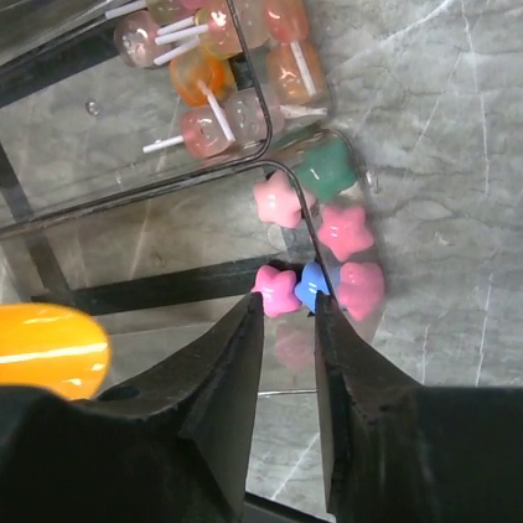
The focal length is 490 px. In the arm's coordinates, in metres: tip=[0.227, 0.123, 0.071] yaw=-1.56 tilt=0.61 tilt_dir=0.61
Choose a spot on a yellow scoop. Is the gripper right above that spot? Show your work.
Yellow scoop: pixel (51, 346)
Where the gripper would land: (340, 246)
Error right in the picture ≈ -0.107 m
Error up in the picture ≈ -0.042 m
Picture right, in the arm's axes = (cos(yaw), sin(yaw)) = (cos(-1.56), sin(-1.56)) = (0.011, -1.000)
Picture up, in the arm's axes = (-sin(yaw), cos(yaw)) = (1.000, 0.011)
Move = error right × picture right + error up × picture up = -0.107 × (0.011, -1.000) + (-0.042) × (1.000, 0.011) = (-0.043, 0.107) m
Target = tip + move = (0.227, 0.123) + (-0.043, 0.107) = (0.184, 0.230) m
Distance to move = √((-0.043)² + 0.107²) = 0.115 m
Lined up (within 0.02 m)? 0.115 ≥ 0.02, so no
